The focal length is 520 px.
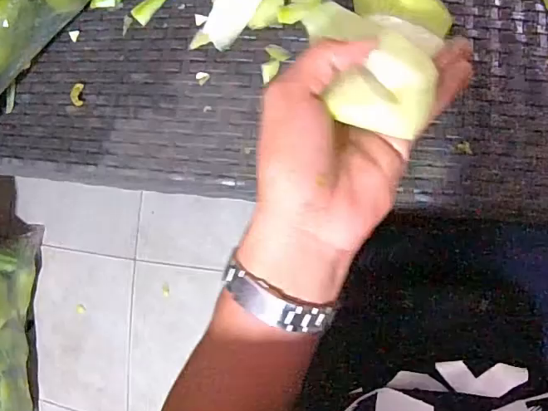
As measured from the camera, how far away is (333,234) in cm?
26.9

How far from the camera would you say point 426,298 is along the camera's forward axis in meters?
0.35

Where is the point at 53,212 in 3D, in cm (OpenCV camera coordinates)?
(-52.3, 2.3, 113.9)

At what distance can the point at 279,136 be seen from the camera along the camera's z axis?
256 millimetres

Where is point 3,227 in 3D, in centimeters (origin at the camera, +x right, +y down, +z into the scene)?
(-63.5, 5.9, 108.2)

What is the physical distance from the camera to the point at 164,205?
112.8 centimetres

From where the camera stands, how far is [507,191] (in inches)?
13.07

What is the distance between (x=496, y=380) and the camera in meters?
0.34

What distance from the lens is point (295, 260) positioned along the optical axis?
271 mm

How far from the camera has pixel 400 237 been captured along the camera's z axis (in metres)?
0.35

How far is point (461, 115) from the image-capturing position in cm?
34.6

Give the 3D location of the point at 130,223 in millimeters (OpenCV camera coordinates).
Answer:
(-321, 43, 1118)
